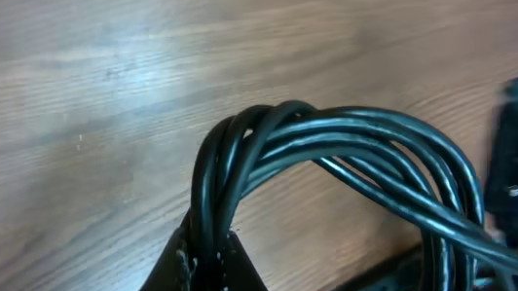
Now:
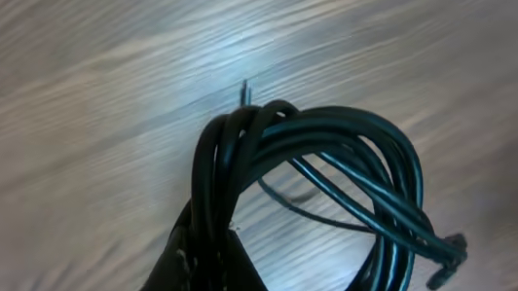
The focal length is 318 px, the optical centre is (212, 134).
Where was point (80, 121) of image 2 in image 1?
[11, 115]
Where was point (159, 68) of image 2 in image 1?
[100, 77]
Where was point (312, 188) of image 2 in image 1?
hidden
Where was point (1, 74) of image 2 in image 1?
out of view
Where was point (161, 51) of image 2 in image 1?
[104, 61]
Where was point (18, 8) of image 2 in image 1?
out of view
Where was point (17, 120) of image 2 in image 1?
out of view
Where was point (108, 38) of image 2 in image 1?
[52, 40]
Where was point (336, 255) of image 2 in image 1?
hidden
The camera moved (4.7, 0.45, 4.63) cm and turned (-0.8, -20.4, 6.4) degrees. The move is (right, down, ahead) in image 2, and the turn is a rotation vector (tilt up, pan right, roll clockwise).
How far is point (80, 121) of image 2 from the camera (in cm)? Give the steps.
Same point in image 1: (11, 115)
Lens distortion: small
Corrected for the turn = (11, 115) rotated by (0.8, 20.4, -6.4) degrees = (144, 127)
Shift in x = 144 - 80 = 64 px
Pixels from centre = 144 - 212 = -68 px
Depth = (focal length · move right - pixels from centre · move ahead) / shift = (318 · 4.7 - (-68) · 4.63) / 64 = (1494.6 - (-314.84)) / 64 = 1809.44 / 64 = 28.3 cm
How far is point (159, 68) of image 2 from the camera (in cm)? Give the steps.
Same point in image 1: (100, 77)
Lens distortion: small
Corrected for the turn = (100, 77) rotated by (0.8, 20.4, -6.4) degrees = (212, 82)
Shift in x = 212 - 159 = 53 px
Pixels from centre = 212 - 212 = 0 px
Depth = (focal length · move right - pixels from centre · move ahead) / shift = (318 · 4.7 - 0 · 4.63) / 53 = (1494.6 - 0) / 53 = 1494.6 / 53 = 28.2 cm
